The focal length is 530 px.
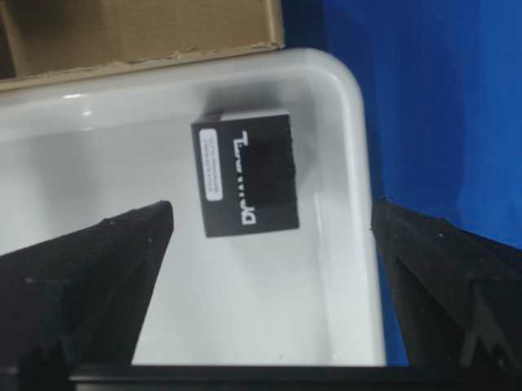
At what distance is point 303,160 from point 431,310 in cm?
19.6

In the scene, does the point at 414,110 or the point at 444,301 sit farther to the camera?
the point at 414,110

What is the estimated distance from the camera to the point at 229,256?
329 mm

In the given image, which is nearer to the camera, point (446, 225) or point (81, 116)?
point (446, 225)

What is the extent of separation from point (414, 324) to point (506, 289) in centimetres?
3.9

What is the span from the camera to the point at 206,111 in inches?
12.07

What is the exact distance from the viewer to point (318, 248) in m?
0.33

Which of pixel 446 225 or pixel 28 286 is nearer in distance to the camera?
pixel 28 286

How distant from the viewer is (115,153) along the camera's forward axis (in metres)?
0.31

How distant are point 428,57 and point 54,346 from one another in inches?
10.68

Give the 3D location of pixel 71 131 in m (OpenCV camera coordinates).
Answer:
(-0.107, -0.040, 0.308)

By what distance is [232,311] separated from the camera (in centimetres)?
33.8

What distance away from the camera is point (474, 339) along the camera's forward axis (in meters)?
0.10

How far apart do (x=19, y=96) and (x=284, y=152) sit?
5.08 inches

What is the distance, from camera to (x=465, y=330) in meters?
0.10

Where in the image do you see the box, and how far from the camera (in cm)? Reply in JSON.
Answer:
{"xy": [245, 173], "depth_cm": 26.2}

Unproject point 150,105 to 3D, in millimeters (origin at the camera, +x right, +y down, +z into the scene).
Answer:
(-59, -53, 295)

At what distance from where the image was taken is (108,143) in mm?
311
